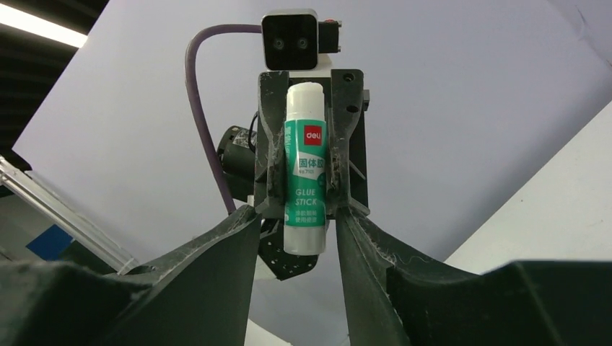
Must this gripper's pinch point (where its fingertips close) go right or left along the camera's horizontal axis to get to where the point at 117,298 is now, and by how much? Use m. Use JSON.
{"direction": "left", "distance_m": 0.021}

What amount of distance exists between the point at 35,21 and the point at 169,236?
1858 millimetres

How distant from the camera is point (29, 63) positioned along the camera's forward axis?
6.355 feet

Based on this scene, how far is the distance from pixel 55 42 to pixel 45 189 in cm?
183.5

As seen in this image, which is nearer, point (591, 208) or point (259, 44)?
point (591, 208)

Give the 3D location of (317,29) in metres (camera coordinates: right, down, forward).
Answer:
(0.010, -0.108, 0.235)

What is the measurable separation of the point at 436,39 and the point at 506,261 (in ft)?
1.496

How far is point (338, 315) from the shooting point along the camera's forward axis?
0.775 metres

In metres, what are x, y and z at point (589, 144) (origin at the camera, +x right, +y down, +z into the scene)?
(0.550, -0.054, 0.595)

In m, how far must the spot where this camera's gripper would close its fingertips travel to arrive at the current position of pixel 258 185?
0.064

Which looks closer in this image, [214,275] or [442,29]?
[214,275]

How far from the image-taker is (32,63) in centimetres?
195.7

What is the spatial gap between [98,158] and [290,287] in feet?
1.786

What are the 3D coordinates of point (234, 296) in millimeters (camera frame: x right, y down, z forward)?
(-21, 37, 94)

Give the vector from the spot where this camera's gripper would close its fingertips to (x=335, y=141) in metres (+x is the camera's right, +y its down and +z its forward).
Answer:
(0.019, -0.033, 0.004)

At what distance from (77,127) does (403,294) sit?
0.857 m

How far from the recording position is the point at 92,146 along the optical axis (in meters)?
0.717

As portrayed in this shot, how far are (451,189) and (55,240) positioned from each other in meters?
2.222

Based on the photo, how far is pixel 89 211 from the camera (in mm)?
748

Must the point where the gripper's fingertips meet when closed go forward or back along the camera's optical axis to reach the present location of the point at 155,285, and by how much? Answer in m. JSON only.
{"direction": "back", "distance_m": 0.101}

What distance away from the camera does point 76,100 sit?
0.700 meters

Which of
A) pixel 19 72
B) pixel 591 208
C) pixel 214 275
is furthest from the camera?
pixel 19 72

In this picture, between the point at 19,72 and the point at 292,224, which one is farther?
the point at 19,72

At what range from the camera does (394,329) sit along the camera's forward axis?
0.199ft

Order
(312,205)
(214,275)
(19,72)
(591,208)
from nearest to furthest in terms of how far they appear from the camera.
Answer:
(214,275), (312,205), (591,208), (19,72)

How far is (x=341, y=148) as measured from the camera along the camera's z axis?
14.7cm

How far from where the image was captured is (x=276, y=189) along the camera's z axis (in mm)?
134
